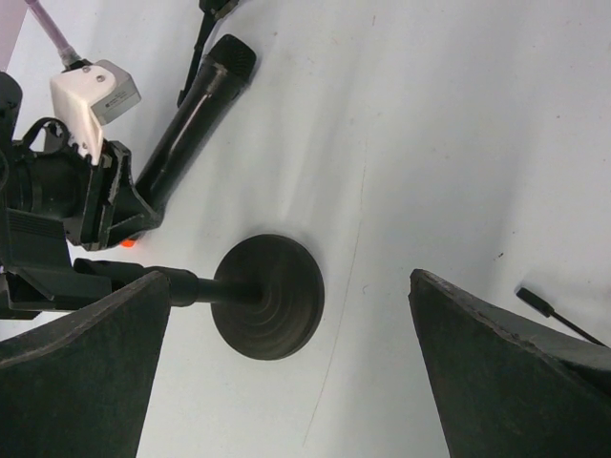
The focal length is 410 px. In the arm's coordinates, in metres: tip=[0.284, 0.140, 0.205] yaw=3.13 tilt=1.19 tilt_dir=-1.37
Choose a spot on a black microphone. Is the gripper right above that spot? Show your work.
Black microphone: pixel (226, 69)
Going straight down, the gripper lands at: (407, 309)
Offset right in the picture ~ -0.140 m
Offset up in the picture ~ 0.222 m
Picture right, in the arm's axes = (cos(yaw), sin(yaw)) = (cos(3.13), sin(3.13)) = (-1.000, 0.012)
Picture up, in the arm's axes = (-sin(yaw), cos(yaw)) = (-0.012, -1.000)
Move = offset right * picture right + offset up * picture up = -0.140 * (-1.000, 0.012) + 0.222 * (-0.012, -1.000) = (0.137, -0.224) m
New position = tip + move = (0.284, 0.140) + (0.137, -0.224) = (0.421, -0.084) m
Distance to move = sqrt(0.137**2 + (-0.224)**2) = 0.263 m
Lined up (within 0.02 m)? 0.263 >= 0.02, so no
